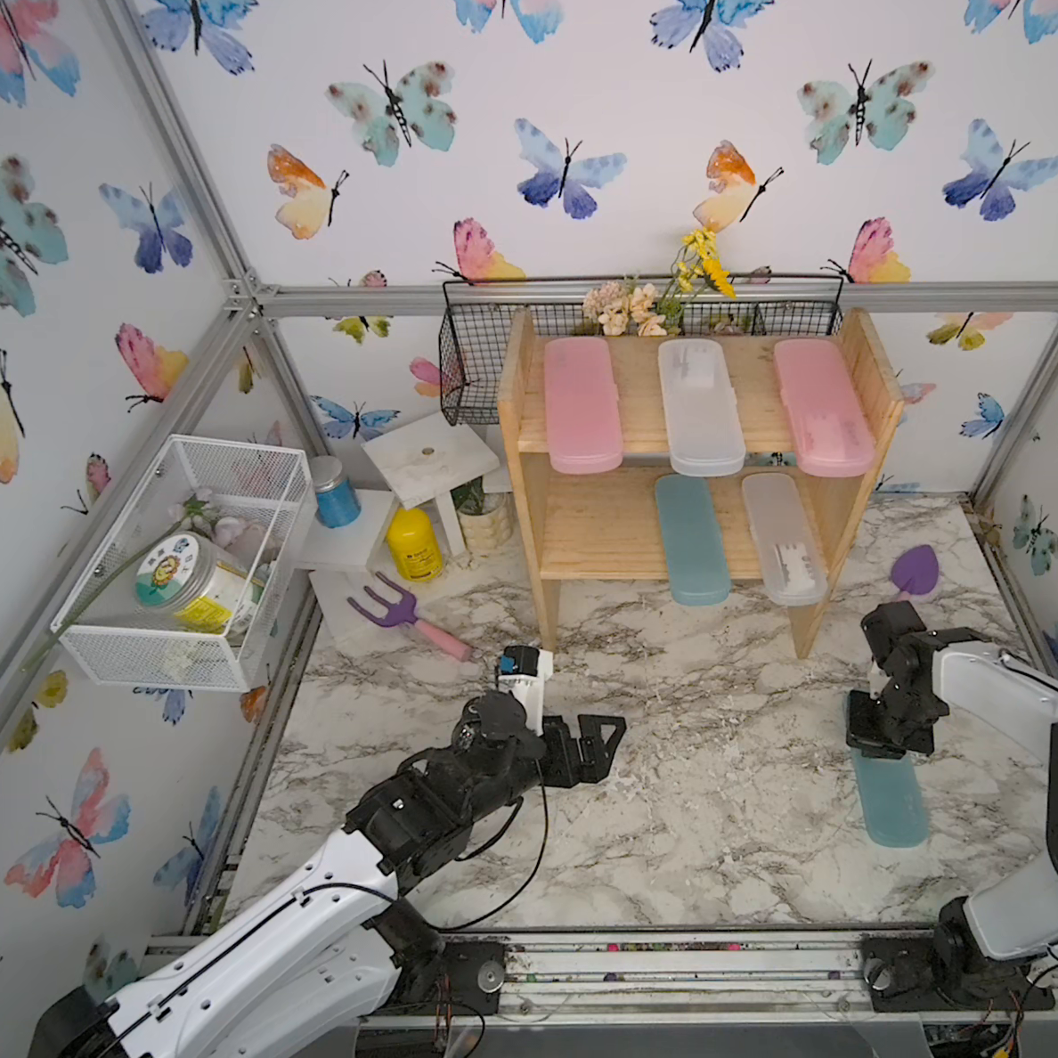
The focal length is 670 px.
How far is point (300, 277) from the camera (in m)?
0.951
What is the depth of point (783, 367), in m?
0.756
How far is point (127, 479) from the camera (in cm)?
70.6
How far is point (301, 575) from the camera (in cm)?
111.4
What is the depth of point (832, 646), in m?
1.036
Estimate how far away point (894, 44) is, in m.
0.753
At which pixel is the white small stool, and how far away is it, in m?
(427, 459), 0.973 m
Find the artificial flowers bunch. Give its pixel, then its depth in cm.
(617, 309), 83.9 cm
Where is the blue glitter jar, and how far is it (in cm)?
(337, 502), 96.2 cm
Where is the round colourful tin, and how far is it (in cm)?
(178, 569), 64.4 cm
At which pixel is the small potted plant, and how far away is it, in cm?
(485, 518), 108.4 cm
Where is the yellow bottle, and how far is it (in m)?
(413, 549), 1.035 m
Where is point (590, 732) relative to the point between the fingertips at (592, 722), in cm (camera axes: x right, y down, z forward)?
0.4, -1.4, -9.8
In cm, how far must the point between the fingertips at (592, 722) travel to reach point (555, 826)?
18.6
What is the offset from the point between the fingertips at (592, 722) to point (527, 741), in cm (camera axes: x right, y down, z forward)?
-4.8, -2.7, -18.3
